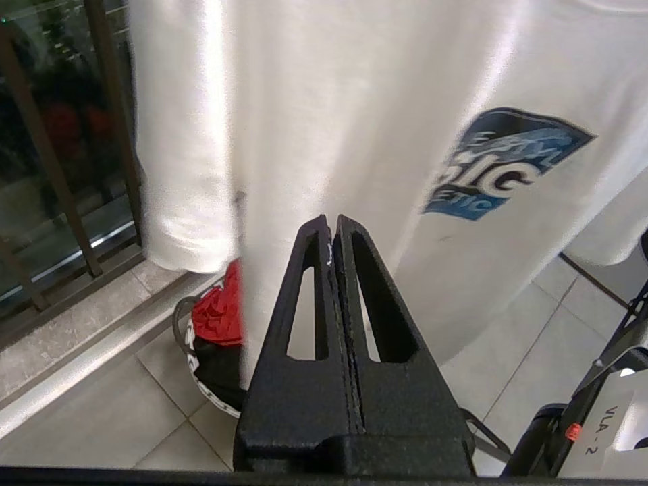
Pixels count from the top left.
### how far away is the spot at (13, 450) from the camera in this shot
39.7 in.

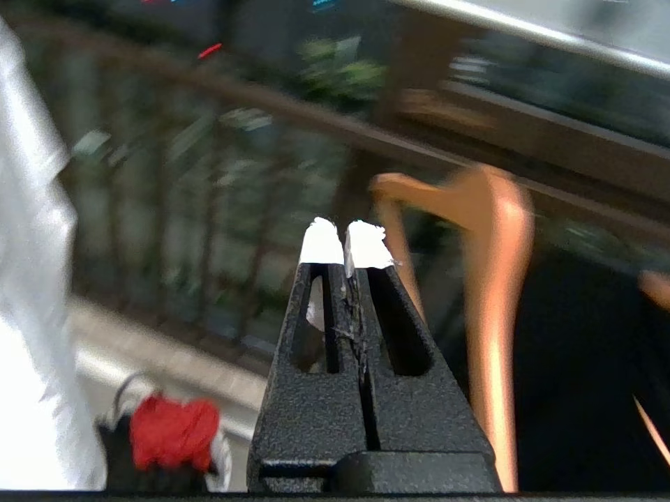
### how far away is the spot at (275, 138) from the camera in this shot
34.1 in.

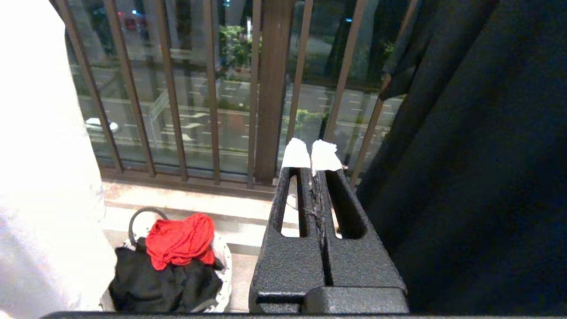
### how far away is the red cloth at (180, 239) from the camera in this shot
35.0 in.

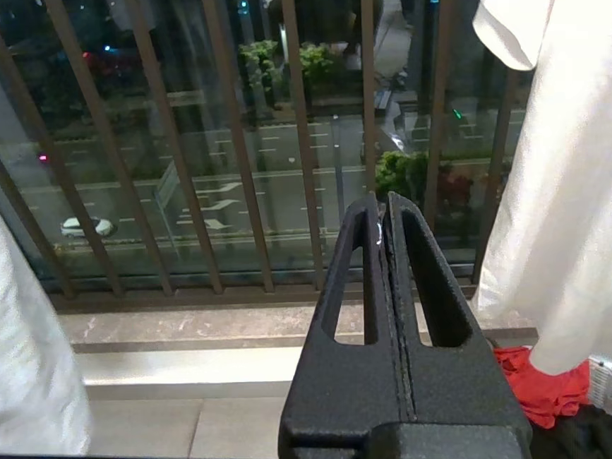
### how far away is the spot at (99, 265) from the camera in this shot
46.1 in.

